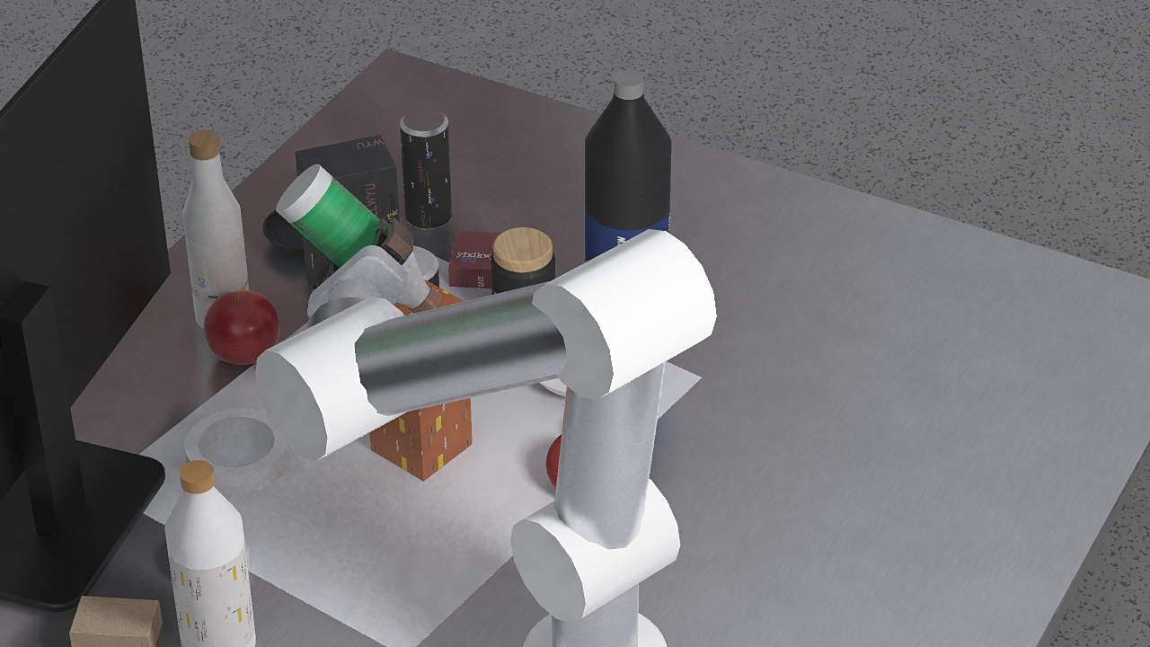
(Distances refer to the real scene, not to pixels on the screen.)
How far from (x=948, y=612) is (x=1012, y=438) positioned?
0.861 feet

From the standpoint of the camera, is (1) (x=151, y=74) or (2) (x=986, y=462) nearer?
(2) (x=986, y=462)

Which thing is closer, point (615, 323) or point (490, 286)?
point (615, 323)

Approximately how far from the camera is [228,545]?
2296mm

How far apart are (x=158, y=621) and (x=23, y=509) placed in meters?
0.218

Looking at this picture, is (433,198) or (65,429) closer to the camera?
(65,429)

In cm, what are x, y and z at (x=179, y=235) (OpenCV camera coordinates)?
(-63.7, -14.1, 417.7)

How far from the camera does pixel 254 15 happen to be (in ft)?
15.381

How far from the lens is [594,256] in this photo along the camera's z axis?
2.681 meters

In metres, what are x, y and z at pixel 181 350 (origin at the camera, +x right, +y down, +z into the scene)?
(-0.415, 0.029, 2.736)

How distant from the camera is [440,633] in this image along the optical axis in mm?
2415

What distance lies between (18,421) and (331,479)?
1.076 ft

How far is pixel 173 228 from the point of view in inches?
165.06

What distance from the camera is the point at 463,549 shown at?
2.501m

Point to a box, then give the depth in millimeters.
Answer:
[116,623], 2384 millimeters

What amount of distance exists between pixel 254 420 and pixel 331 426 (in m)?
0.527

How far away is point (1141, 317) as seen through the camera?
2.773 metres

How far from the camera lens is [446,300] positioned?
8.212 ft
